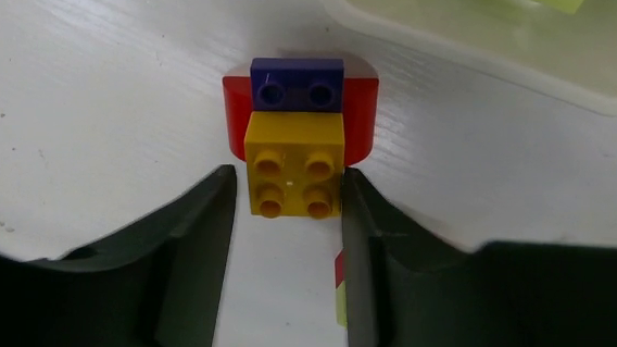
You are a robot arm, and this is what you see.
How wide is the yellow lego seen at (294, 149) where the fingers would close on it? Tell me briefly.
It's about 3.1 cm across.
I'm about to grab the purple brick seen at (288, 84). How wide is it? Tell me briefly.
It's about 1.8 cm across.
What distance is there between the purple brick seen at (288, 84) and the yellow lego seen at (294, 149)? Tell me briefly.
Around 2.3 cm, point to point.
